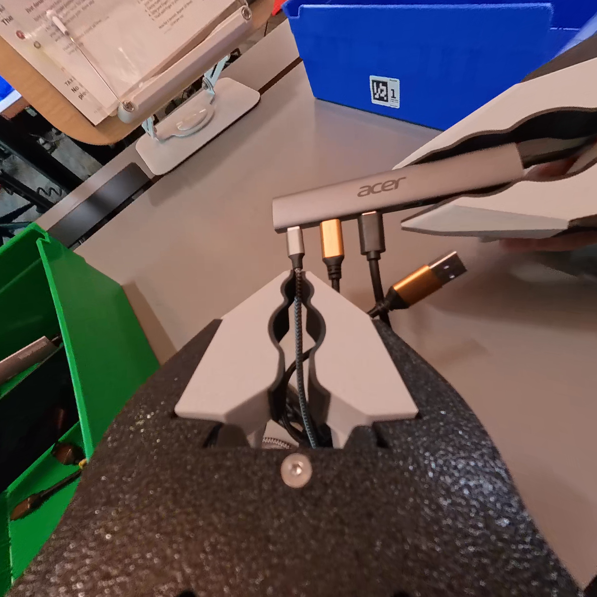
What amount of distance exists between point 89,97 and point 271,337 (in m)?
0.39

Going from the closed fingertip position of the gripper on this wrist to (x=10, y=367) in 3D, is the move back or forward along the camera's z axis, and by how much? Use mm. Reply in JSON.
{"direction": "forward", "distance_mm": 115}

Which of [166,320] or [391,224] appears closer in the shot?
[391,224]

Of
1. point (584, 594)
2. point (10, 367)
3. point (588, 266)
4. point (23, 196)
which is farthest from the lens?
point (23, 196)

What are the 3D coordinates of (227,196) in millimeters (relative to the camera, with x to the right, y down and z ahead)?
(-97, -140, 343)

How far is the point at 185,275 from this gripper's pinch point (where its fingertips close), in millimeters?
202

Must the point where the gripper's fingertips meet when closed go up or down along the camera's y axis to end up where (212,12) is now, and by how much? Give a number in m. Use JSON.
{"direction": "up", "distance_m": 0.336}

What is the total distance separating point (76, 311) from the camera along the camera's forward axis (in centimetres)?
19.3

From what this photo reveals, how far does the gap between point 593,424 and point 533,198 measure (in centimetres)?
14.5

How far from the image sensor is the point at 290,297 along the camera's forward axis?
4.69 inches

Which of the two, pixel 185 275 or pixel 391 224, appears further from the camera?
pixel 185 275

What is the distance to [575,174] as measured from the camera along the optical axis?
0.10 m

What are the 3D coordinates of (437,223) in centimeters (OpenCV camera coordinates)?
(6.9, -3.7, 12.5)

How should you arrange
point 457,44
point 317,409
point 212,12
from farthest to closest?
point 212,12, point 457,44, point 317,409

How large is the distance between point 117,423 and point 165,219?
1.189ft

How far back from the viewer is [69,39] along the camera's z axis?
10.50 inches

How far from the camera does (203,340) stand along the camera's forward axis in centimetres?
8.6

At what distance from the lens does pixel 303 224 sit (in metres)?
0.14

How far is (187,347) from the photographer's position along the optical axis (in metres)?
0.08

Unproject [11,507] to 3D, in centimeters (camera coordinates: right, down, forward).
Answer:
(-26.6, 19.5, 23.3)

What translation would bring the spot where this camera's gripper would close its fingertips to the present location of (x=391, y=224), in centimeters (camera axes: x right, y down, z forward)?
(9.2, -5.9, 9.5)

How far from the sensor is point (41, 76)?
26.8 cm

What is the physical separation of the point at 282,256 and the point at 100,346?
0.18 meters

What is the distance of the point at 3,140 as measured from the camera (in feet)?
1.76

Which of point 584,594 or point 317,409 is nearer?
point 317,409

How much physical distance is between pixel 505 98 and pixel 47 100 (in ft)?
1.39

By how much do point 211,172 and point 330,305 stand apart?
36.5 centimetres
